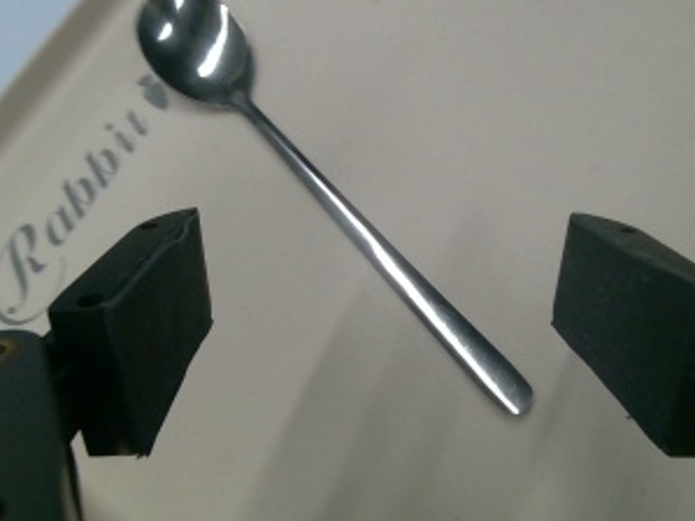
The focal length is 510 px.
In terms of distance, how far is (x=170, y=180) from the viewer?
0.578ft

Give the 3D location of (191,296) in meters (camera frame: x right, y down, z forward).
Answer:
(-0.030, 0.007, 0.097)

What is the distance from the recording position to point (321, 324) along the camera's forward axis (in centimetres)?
14.8

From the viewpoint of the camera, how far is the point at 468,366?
0.136m

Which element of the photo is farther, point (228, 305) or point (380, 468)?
point (228, 305)

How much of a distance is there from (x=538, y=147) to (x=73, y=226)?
6.24 inches

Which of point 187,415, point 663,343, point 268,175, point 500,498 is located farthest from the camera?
point 268,175

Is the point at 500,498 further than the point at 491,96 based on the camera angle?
No

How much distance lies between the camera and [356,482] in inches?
5.20

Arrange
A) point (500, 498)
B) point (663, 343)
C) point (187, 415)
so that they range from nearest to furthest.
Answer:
point (663, 343) → point (500, 498) → point (187, 415)

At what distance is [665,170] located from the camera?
5.69 inches

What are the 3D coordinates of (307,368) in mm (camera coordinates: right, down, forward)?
(-11, 31, 145)

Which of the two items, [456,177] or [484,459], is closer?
[484,459]

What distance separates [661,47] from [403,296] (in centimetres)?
11.4

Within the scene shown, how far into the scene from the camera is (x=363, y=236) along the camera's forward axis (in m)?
0.155

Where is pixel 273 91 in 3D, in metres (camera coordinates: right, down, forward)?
(-0.027, -0.061, 0.181)

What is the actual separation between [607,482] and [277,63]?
166mm

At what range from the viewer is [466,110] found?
16.3cm

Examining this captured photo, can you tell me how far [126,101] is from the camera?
0.192 meters

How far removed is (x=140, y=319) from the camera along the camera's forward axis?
78mm

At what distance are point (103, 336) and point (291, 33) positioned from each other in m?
0.152

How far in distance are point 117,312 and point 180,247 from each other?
23mm

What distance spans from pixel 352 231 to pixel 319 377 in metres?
0.045
